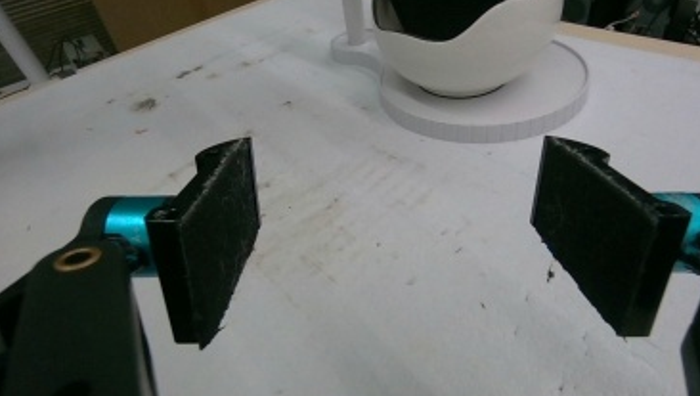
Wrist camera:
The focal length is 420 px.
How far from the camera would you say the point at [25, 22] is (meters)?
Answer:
2.065 meters
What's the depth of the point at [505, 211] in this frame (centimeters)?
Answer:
23.8 centimeters
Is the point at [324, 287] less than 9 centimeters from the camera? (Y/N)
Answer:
N
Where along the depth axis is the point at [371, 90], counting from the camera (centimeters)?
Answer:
36.9 centimeters
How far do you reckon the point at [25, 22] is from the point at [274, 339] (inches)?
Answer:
102.5 inches
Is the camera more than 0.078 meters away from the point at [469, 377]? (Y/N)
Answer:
Y
